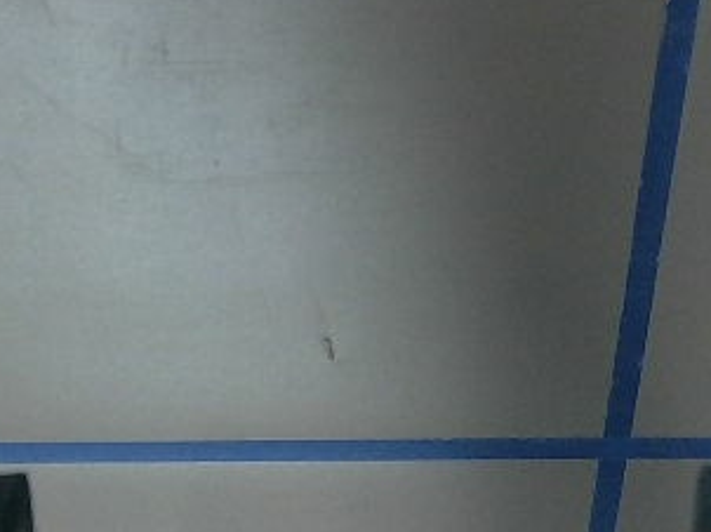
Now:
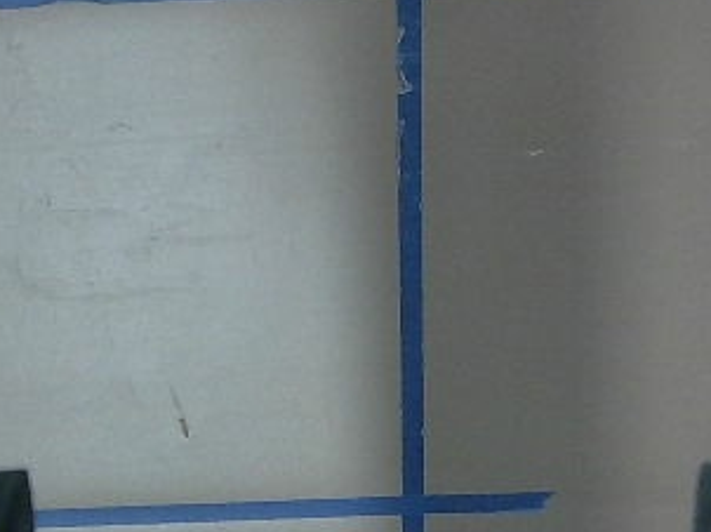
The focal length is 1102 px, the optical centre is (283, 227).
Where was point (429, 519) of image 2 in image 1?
[633, 464]
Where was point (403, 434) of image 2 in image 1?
[616, 364]
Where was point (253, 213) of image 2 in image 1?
[449, 71]
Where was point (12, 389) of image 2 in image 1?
[105, 296]
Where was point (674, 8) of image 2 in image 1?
out of view
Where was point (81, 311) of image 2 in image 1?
[201, 199]
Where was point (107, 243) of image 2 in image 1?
[242, 109]
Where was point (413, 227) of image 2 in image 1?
[671, 96]
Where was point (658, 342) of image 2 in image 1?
out of view
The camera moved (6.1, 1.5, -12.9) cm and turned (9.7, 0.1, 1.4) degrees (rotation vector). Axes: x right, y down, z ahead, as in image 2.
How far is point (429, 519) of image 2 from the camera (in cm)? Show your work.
In image 1: (633, 464)
Lens distortion: small
With the camera's turn undone = (633, 464) rotated by (-9.7, -0.1, -1.4) degrees = (658, 659)
Disparity in x = 658 - 429 = 229 px
Pixels from centre = 658 - 283 = 375 px
Depth = (focal length · move right - pixels from centre · move ahead) / disparity = (1102 · 6.1 - 375 · (-12.9)) / 229 = (6722.2 - (-4837.5)) / 229 = 11559.7 / 229 = 50.5 cm
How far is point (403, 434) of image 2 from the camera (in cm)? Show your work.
In image 1: (616, 364)
Lens distortion: small
With the camera's turn undone = (616, 364) rotated by (-9.7, -0.1, -1.4) degrees = (631, 551)
Disparity in x = 631 - 403 = 228 px
Pixels from centre = 631 - 283 = 348 px
Depth = (focal length · move right - pixels from centre · move ahead) / disparity = (1102 · 6.1 - 348 · (-12.9)) / 228 = (6722.2 - (-4489.2)) / 228 = 11211.4 / 228 = 49.2 cm
